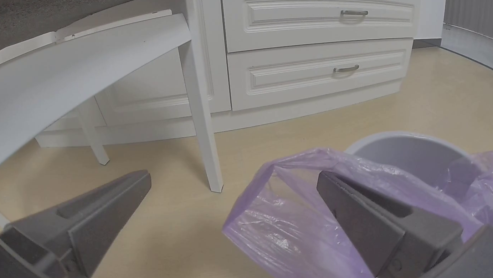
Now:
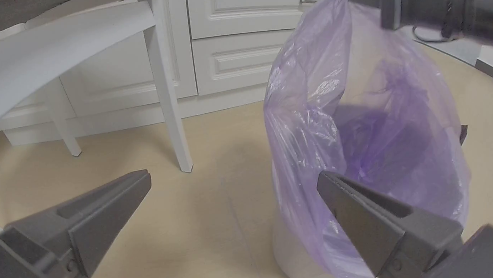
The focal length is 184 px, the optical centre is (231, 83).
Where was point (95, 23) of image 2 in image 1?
[123, 40]
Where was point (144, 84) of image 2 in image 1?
[176, 97]
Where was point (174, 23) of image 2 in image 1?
[209, 35]
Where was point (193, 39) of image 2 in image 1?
[228, 53]
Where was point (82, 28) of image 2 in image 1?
[108, 47]
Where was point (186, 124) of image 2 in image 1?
[218, 139]
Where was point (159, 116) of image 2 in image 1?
[191, 130]
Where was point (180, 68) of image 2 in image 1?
[215, 82]
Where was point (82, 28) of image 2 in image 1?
[107, 47]
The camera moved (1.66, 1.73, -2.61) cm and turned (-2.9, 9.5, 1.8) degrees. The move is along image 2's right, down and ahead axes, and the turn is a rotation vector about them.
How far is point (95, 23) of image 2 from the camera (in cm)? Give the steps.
Match in image 1: (123, 40)
Lens distortion: too large to triangulate
Depth by eye ≈ 14.3 cm
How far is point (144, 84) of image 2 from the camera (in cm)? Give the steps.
Match in image 1: (176, 97)
Lens distortion: too large to triangulate
Depth by eye ≈ 51.4 cm
